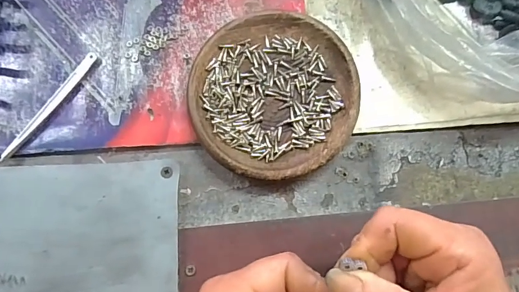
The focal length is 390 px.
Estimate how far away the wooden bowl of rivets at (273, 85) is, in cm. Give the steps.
Edge pixels: (186, 95), (360, 95)
Real span ≈ 12.0 cm
Apparent span = 360 - 186 = 174 px
Depth = focal length * real span / apparent span = 390 * 12.0 / 174 = 26.9 cm
